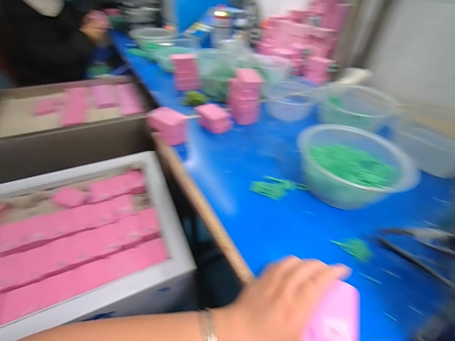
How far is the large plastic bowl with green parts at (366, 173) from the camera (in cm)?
40.1
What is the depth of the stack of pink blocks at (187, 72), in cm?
70.4
